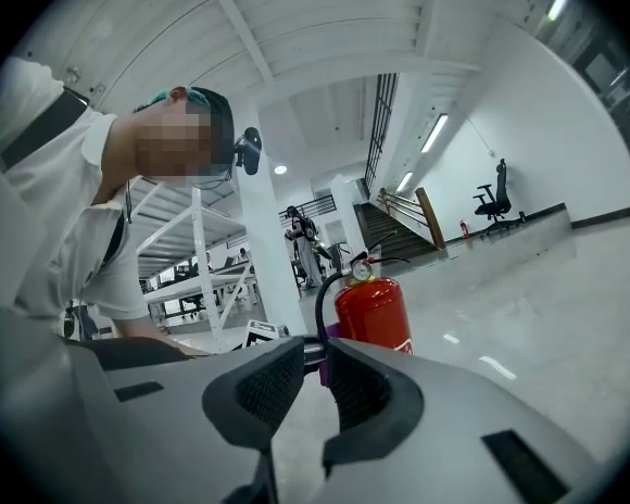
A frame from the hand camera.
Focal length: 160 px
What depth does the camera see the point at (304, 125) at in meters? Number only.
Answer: 5.21
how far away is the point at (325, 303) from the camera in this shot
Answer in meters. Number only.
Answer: 1.18
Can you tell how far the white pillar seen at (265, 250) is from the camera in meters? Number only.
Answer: 1.20
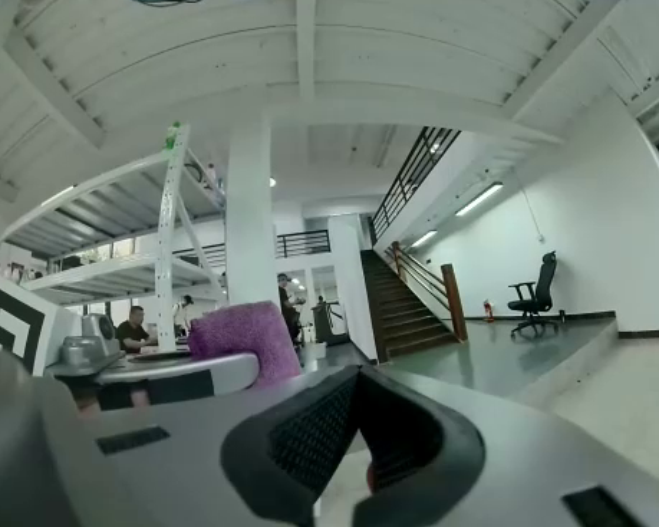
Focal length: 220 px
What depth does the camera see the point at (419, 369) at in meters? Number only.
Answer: 2.16
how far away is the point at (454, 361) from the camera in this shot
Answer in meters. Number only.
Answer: 2.11
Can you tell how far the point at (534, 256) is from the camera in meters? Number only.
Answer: 2.40
